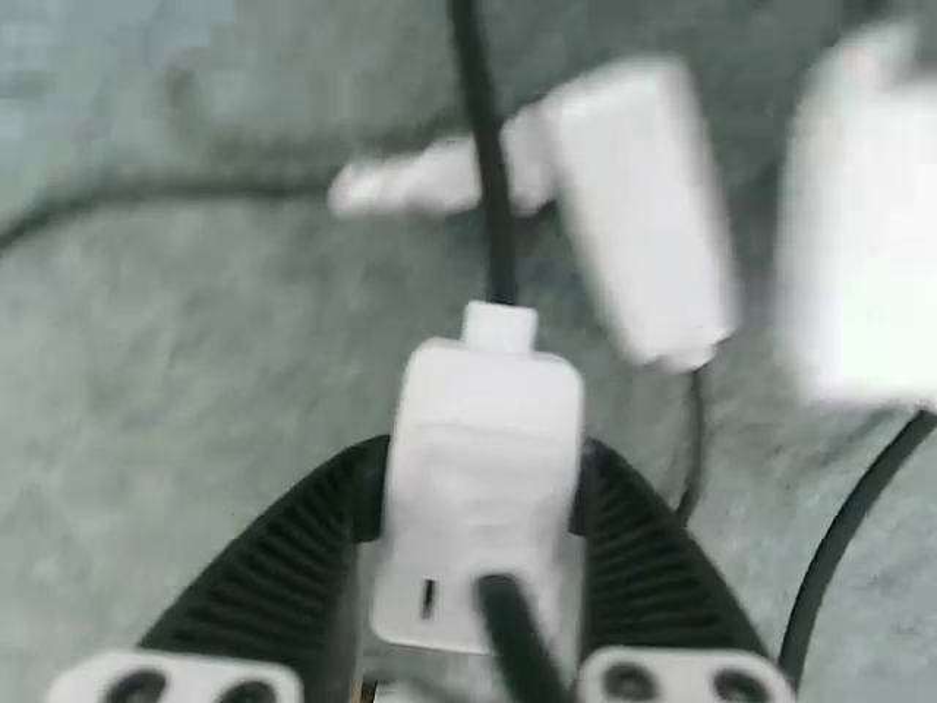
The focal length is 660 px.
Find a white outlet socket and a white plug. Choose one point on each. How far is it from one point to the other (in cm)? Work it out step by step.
White outlet socket: pixel (476, 485), depth ≈ 10.9 cm
White plug: pixel (419, 179), depth ≈ 12.4 cm
Gap in the image plane ≈ 5.5 cm
Depth gap = 12.4 − 10.9 = 1.5 cm
Distance = √(gap in the image plane² + depth gap²) = √(5.5² + 1.5²) = 5.7 cm
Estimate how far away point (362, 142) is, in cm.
13.4
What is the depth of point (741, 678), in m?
0.07
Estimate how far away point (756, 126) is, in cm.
13.1
